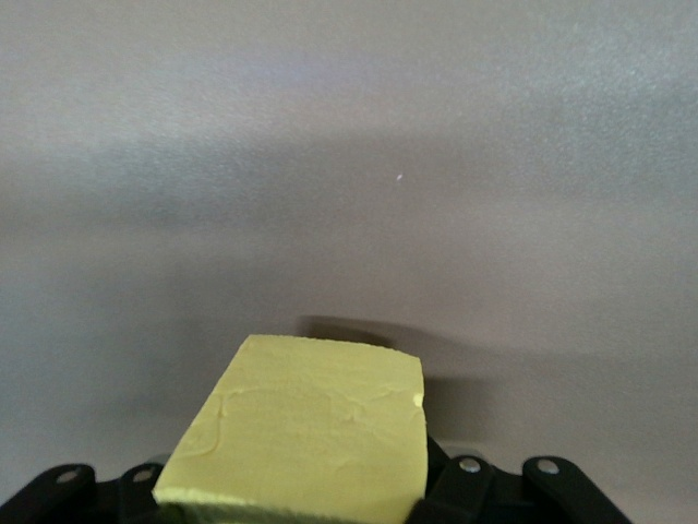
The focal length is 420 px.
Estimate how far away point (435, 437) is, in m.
0.136
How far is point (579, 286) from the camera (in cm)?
14.1
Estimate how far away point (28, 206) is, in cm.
17.5
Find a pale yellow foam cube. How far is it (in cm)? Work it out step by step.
Pixel: (309, 430)
Opposite edges: (190, 427), (424, 431)
Apparent size = √((424 − 190)² + (431 − 427)²) = 234 px
True size ≈ 6.1 cm
Depth = focal length × true size ÷ apparent size = 420 × 6.1 ÷ 234 = 10.9 cm
